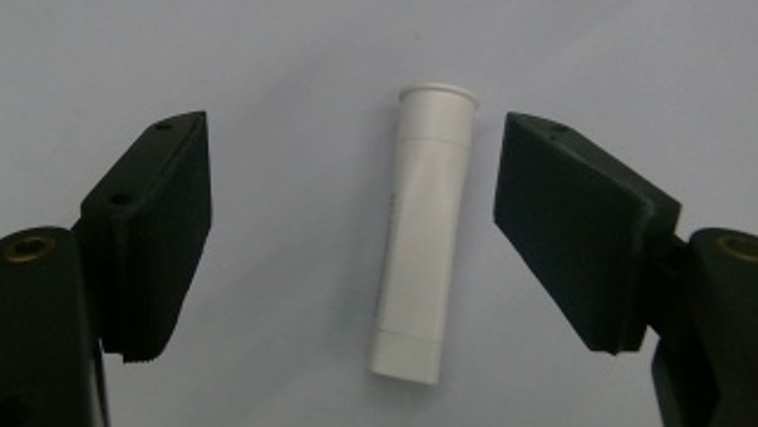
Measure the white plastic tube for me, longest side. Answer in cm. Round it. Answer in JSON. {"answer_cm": 9}
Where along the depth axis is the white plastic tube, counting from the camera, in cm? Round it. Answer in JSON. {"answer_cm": 16}
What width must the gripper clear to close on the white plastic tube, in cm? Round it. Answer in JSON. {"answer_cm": 2}
